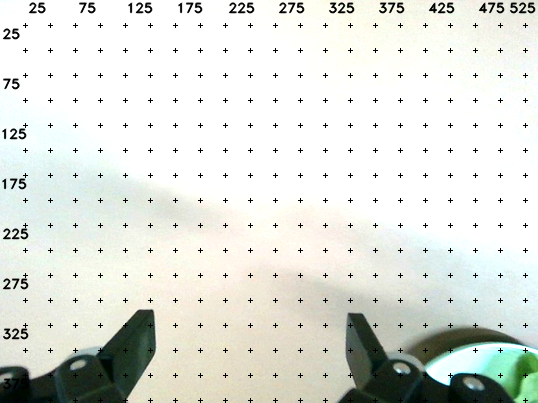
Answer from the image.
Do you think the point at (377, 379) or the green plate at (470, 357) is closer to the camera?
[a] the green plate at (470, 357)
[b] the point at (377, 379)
[b] the point at (377, 379)

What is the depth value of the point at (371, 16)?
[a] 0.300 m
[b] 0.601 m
[a] 0.300 m

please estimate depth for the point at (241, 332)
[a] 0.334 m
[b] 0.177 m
[a] 0.334 m

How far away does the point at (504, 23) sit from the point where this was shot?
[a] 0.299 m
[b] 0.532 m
[a] 0.299 m

